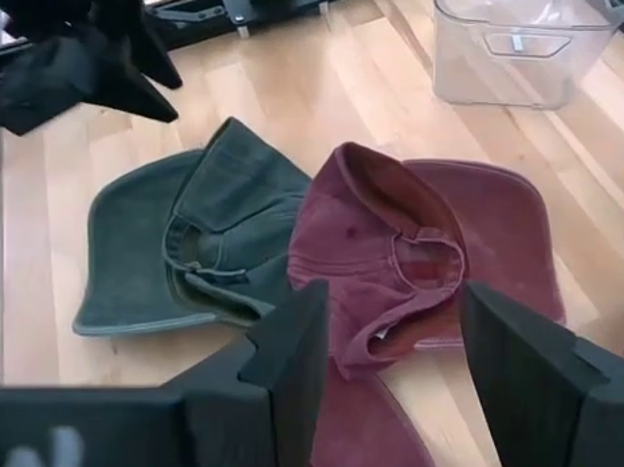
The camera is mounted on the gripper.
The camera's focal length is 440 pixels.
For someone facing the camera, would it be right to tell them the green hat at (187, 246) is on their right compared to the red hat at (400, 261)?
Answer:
Yes.
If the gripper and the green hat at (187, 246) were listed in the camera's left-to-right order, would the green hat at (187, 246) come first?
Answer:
Yes.
